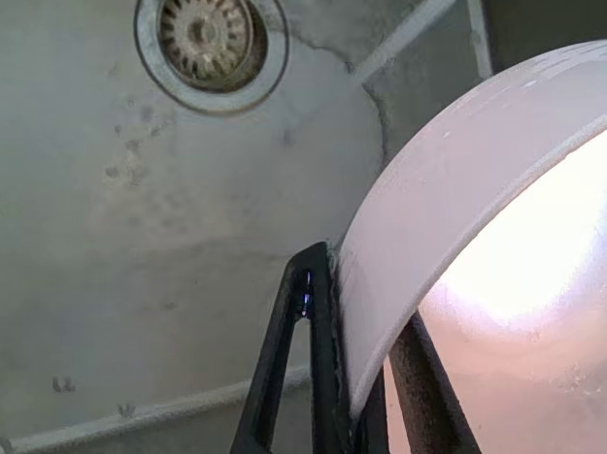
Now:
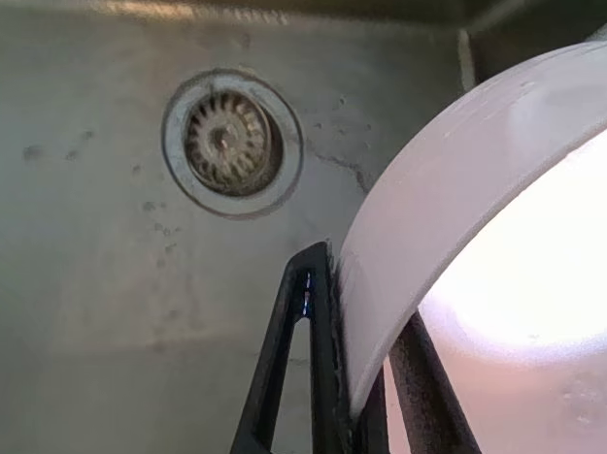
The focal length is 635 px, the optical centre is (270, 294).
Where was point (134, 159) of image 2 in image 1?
[107, 60]
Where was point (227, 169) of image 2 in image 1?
[209, 64]
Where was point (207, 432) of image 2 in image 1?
[210, 339]
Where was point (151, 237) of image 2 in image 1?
[134, 142]
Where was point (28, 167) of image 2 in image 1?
out of view
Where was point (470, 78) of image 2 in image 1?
out of view
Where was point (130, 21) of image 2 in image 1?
out of view
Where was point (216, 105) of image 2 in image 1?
out of view
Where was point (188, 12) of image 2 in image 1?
out of view
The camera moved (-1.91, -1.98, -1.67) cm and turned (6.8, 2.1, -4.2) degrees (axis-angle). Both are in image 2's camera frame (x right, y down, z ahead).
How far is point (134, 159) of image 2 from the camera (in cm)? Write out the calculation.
Match in image 1: (107, 60)
Lens distortion: small
With the camera's turn undone = (107, 60) rotated by (-6.8, -2.1, 4.2) degrees = (103, 129)
Disparity in x = 103 - 134 = -31 px
Pixels from centre = 103 - 270 = -167 px
Depth = (focal length · move right - pixels from centre · move ahead) / disparity = (635 · (-1.91) - (-167) · (-1.67)) / (-31) = (-1212.85 - 278.89) / (-31) = -1491.74 / (-31) = 48.1 cm
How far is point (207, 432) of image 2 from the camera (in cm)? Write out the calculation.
Match in image 1: (210, 339)
Lens distortion: small
With the camera's turn undone = (210, 339) rotated by (-6.8, -2.1, 4.2) degrees = (179, 411)
Disparity in x = 179 - 207 = -28 px
Pixels from centre = 179 - 270 = -91 px
Depth = (focal length · move right - pixels from centre · move ahead) / disparity = (635 · (-1.91) - (-91) · (-1.67)) / (-28) = (-1212.85 - 151.97) / (-28) = -1364.82 / (-28) = 48.7 cm
